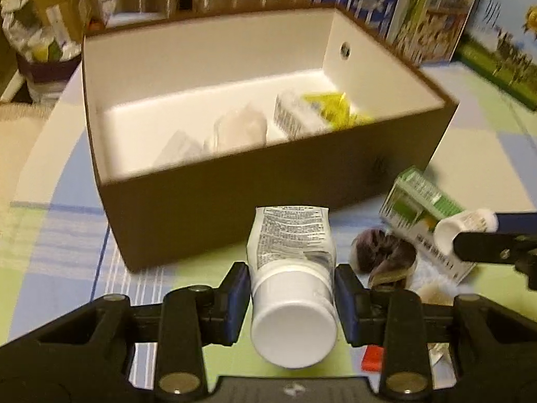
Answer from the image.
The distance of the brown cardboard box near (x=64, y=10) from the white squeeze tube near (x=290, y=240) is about 1.07 m.
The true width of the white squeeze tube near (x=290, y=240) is 0.03 m.
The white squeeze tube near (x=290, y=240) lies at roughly 0.15 m from the camera.
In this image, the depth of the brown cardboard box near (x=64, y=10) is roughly 0.87 m.
